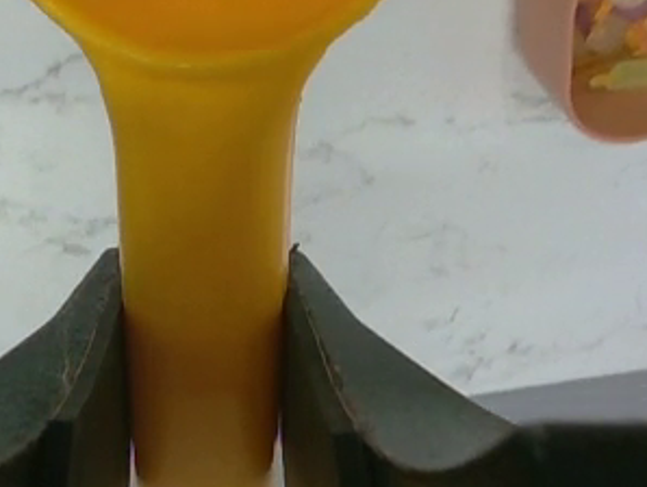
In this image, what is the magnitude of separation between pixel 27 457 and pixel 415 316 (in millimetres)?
392

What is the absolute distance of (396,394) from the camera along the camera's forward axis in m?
0.09

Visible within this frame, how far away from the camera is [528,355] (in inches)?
19.82

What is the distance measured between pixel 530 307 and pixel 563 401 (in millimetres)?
124

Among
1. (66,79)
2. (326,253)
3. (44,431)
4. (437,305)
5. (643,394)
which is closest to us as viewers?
(44,431)

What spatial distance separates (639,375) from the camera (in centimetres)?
58.7

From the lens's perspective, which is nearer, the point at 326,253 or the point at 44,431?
the point at 44,431

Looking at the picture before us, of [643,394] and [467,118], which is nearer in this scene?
[467,118]

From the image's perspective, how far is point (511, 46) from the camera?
343 mm

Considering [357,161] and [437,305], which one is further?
[437,305]

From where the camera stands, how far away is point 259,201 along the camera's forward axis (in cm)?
10.8

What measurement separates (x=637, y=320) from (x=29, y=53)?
0.38 metres

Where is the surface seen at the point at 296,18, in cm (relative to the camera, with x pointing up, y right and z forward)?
(2.5, -0.3, 9.5)

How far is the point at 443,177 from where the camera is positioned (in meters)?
0.38

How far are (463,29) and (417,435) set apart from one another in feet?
0.91

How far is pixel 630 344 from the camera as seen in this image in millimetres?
527

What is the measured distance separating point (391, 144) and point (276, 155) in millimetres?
258

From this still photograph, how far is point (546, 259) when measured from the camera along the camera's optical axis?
44.6 cm

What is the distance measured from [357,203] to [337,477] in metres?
0.31

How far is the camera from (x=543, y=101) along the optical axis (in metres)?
0.37

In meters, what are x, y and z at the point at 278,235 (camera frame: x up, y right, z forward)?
(0.001, -0.006, 0.115)

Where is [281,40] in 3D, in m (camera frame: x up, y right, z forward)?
(0.023, -0.005, 0.095)

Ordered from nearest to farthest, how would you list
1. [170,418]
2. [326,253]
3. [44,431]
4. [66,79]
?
[44,431], [170,418], [66,79], [326,253]
